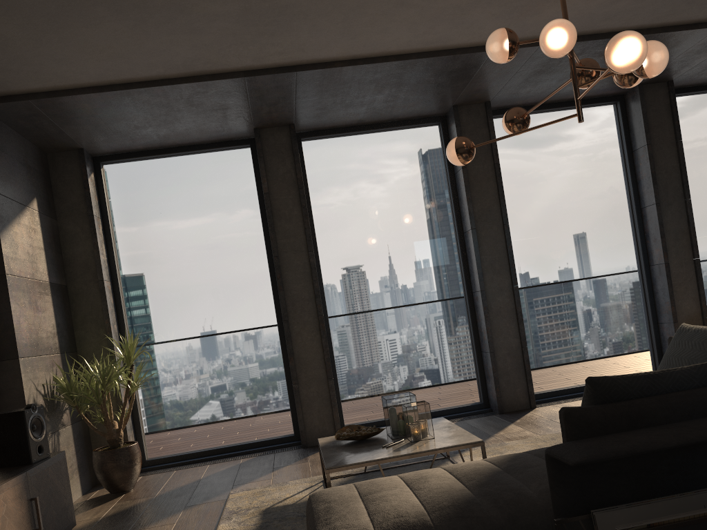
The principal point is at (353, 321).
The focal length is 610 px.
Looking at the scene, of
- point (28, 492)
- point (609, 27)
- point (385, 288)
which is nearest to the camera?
point (28, 492)

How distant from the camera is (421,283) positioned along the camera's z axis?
611cm

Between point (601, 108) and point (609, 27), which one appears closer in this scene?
point (609, 27)

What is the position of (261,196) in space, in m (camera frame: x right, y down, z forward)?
(-0.89, -1.21, 5.91)

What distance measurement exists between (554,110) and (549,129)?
20 centimetres

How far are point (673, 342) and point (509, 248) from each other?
7.65 feet

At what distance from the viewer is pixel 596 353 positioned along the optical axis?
6.30m

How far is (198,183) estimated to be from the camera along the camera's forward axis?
589cm

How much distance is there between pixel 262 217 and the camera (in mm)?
5907

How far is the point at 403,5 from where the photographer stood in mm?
3889

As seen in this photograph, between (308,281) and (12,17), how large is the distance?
306cm

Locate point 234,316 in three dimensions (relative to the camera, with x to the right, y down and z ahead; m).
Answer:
(-1.15, -0.04, 5.91)

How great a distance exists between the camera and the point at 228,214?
19.4 feet

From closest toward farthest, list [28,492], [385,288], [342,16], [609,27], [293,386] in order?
[28,492]
[342,16]
[609,27]
[293,386]
[385,288]

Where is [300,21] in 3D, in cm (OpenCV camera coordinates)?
(-34, -191, 390)

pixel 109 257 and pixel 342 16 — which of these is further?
pixel 109 257

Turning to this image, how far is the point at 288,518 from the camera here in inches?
141

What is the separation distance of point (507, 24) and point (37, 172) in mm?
3981

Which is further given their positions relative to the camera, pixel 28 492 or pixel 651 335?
pixel 651 335

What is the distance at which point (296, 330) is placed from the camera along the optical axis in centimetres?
570

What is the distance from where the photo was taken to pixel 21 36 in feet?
11.7

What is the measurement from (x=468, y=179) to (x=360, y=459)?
3.37 meters

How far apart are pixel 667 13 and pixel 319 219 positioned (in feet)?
10.9
